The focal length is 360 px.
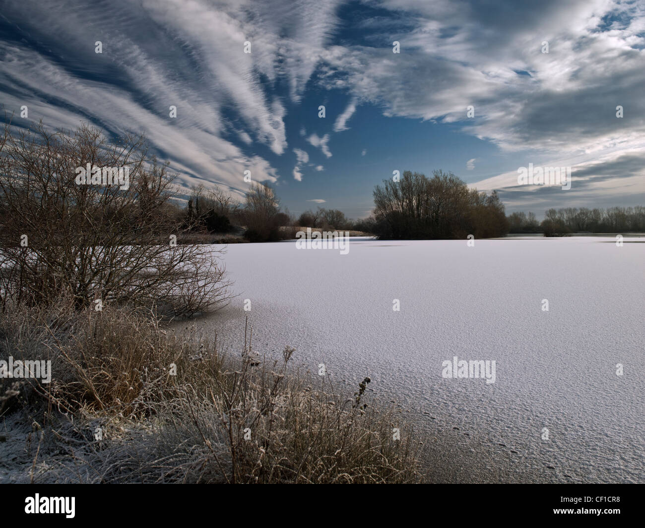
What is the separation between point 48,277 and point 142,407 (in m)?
3.29

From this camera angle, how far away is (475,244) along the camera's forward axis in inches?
1198

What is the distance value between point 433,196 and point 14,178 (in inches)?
1746

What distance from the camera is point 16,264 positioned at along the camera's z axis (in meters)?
4.92

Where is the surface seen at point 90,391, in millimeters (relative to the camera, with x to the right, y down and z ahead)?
(-1865, 1027, 2893)

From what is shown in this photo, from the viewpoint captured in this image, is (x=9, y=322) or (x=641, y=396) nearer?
(x=641, y=396)

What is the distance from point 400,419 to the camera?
2.85 meters

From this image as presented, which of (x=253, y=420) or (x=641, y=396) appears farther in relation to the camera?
(x=641, y=396)

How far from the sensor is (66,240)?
15.9 ft

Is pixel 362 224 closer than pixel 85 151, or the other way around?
pixel 85 151

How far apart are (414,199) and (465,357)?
44.4 meters

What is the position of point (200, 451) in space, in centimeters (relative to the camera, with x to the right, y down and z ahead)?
(-68, 104, 199)

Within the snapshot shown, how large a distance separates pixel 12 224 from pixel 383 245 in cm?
2827

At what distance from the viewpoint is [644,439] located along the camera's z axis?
247 cm

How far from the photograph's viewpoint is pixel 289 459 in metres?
1.98

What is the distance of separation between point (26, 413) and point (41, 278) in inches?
112

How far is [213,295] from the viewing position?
22.5ft

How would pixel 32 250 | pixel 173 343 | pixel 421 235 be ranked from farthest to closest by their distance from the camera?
1. pixel 421 235
2. pixel 32 250
3. pixel 173 343

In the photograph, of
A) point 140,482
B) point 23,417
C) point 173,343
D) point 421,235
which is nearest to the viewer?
point 140,482

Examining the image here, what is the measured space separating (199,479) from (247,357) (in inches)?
27.2

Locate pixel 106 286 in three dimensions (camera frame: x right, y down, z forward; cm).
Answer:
(-320, 34, 534)

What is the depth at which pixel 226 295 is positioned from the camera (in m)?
8.37

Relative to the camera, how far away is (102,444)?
2.38 m
